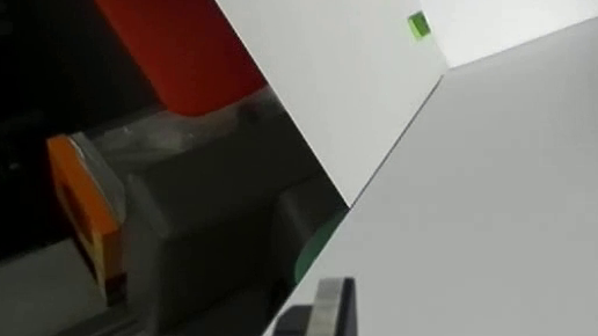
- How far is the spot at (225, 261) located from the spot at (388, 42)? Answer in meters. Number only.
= 1.45
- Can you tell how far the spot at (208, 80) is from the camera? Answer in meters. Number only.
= 0.82
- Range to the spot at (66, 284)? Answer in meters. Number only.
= 2.45
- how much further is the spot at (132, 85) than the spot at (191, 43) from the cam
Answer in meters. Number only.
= 2.55
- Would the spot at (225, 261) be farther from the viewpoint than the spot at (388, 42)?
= Yes.
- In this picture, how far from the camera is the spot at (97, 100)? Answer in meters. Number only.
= 3.94
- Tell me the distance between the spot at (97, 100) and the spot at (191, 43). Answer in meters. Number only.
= 3.21
